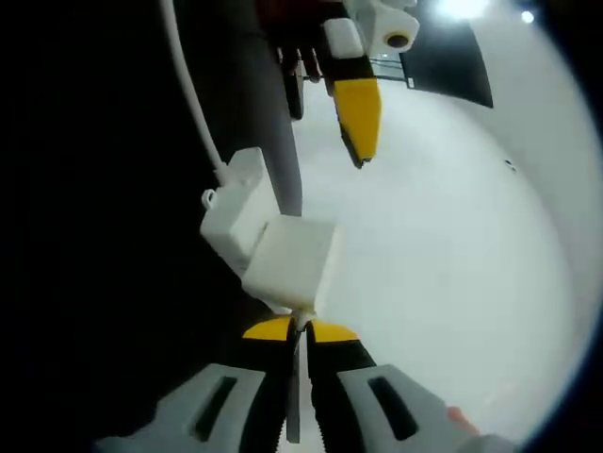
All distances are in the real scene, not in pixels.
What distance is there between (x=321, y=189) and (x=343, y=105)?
77.6 centimetres

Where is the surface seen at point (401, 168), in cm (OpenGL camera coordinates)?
(49.3, 29.2, -86.6)

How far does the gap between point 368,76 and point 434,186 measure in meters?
0.935

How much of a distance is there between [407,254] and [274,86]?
63.5 centimetres

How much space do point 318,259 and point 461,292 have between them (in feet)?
2.202

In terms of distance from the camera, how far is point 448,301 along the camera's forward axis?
1.590 feet

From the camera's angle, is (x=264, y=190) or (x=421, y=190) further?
(x=421, y=190)

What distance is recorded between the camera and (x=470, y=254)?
555mm

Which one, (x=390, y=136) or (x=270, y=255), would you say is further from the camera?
(x=390, y=136)

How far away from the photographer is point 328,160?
0.957 meters

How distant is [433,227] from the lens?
650 mm

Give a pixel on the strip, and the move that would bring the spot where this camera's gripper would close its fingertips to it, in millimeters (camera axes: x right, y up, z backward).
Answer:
(234, 212), offset (-56, 65, 3)

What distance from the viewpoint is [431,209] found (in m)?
0.700

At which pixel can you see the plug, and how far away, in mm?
(292, 264), 129 mm

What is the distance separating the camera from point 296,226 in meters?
0.149

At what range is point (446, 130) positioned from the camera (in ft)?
3.535

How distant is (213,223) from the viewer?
0.122m

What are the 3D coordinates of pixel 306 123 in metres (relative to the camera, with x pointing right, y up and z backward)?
(0.033, 0.726, -1.251)

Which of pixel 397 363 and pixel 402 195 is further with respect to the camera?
pixel 402 195
